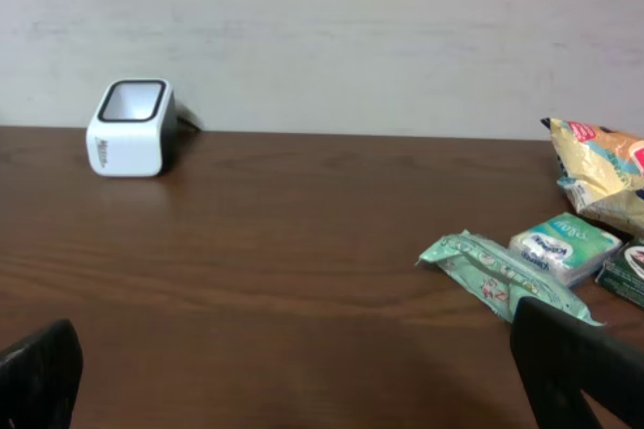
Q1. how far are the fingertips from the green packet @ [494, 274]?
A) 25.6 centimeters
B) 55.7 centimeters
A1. A

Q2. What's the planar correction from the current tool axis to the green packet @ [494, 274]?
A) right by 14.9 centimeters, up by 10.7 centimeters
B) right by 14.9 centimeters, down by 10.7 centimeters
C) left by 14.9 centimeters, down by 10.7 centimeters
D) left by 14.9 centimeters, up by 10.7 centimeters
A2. B

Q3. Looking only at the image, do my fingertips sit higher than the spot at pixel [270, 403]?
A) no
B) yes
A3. B

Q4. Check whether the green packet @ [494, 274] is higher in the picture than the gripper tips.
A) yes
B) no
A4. A

